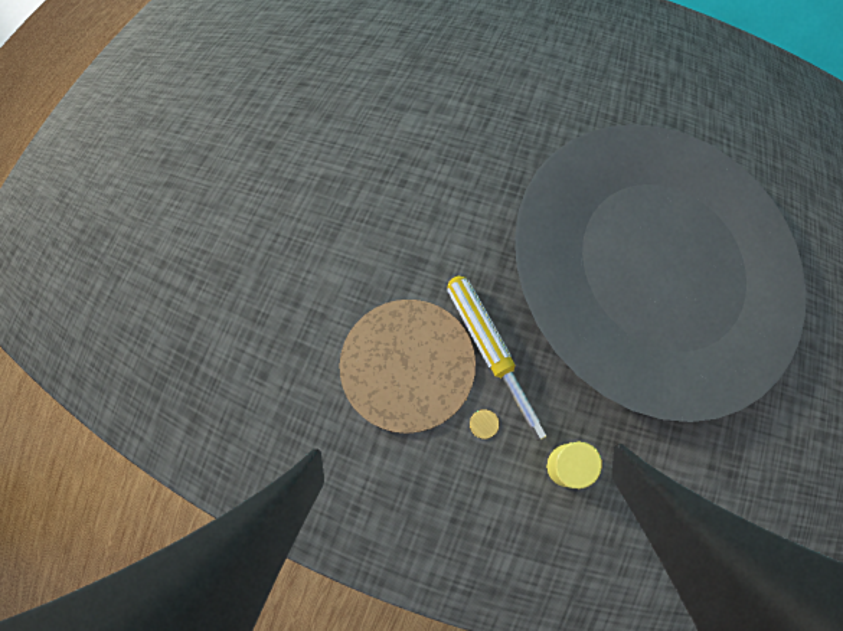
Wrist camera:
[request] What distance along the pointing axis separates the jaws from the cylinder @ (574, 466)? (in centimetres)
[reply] 12
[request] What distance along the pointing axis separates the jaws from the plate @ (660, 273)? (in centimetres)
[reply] 20
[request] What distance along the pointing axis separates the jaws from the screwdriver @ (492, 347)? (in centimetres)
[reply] 17
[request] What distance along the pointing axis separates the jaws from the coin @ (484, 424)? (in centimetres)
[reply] 16
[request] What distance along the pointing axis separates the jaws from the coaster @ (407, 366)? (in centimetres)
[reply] 17
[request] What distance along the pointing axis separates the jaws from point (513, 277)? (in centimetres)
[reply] 21
